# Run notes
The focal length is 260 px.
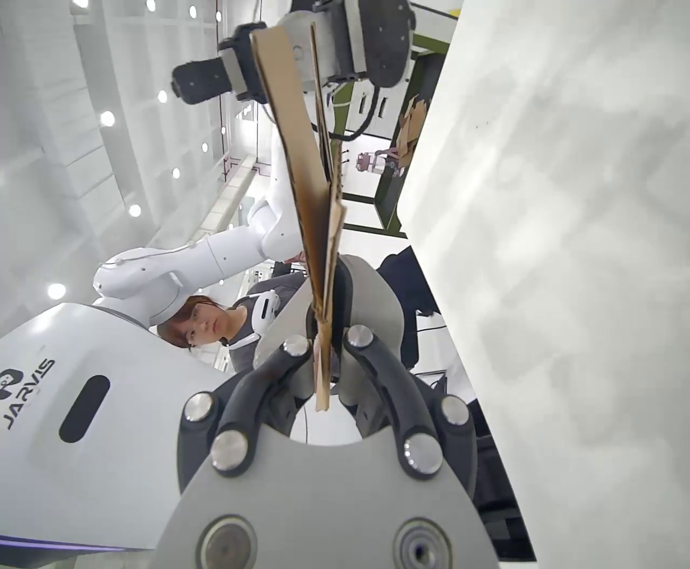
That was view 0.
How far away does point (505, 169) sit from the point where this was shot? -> Roughly 30 centimeters
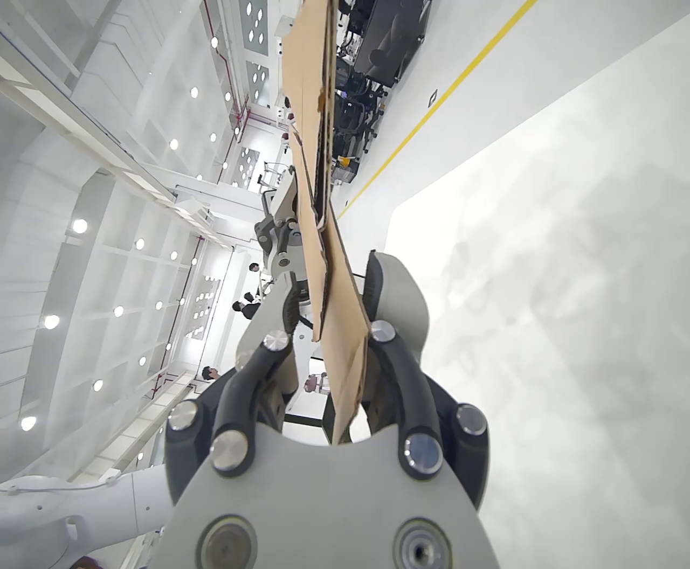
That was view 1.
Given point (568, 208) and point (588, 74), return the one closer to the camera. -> Point (568, 208)
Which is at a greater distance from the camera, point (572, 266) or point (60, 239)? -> Point (60, 239)
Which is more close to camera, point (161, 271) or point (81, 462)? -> Point (81, 462)
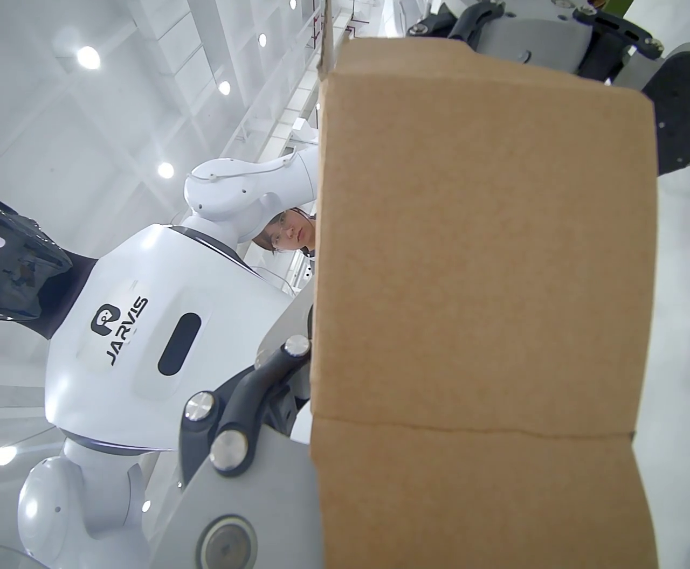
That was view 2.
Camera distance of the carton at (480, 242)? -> Roughly 5 centimeters
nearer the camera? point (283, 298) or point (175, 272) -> Point (175, 272)
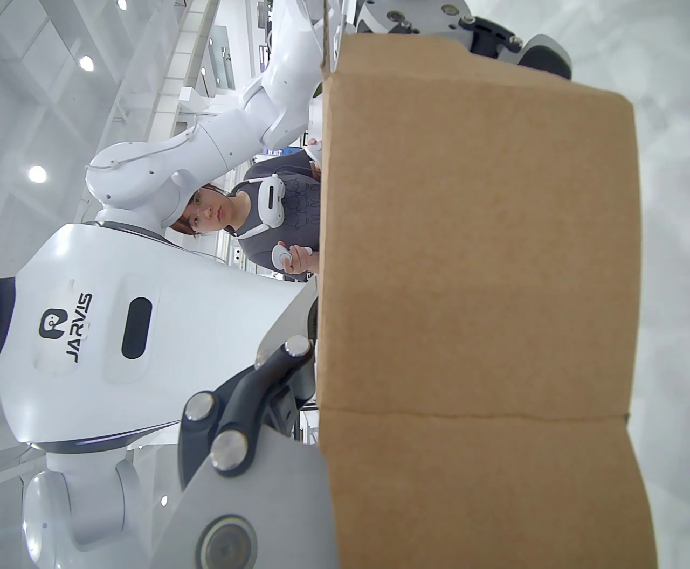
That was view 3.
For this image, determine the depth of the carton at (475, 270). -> Roughly 6 centimeters
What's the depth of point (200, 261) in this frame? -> Roughly 38 centimeters
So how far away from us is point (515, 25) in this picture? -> Roughly 27 centimeters
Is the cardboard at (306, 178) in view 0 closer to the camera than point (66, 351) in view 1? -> Yep
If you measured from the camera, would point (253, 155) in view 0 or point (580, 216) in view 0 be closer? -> Point (580, 216) in view 0
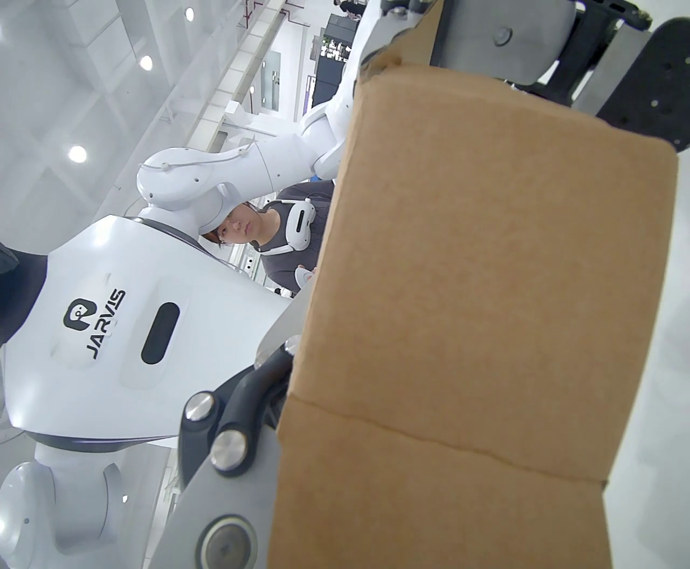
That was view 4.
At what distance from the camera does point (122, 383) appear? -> Roughly 26 centimeters
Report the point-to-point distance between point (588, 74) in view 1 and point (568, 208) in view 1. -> Roughly 112 centimeters
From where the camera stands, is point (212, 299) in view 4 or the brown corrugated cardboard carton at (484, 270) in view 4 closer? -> The brown corrugated cardboard carton at (484, 270) in view 4
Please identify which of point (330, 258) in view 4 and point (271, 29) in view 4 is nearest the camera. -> Point (330, 258) in view 4
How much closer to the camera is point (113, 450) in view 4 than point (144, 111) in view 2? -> 328 centimeters
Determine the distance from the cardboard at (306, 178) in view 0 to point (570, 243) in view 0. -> Roughly 26 centimeters
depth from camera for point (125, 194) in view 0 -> Roughly 431 centimeters
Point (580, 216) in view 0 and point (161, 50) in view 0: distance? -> Roughly 644 centimeters
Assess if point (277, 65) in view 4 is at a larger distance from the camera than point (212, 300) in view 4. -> Yep
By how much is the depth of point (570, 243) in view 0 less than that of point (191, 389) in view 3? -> 10 centimeters
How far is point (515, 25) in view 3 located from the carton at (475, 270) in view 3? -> Roughly 41 centimeters
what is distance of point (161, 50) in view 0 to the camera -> Roughly 421 centimeters
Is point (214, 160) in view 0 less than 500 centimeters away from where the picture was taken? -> Nope
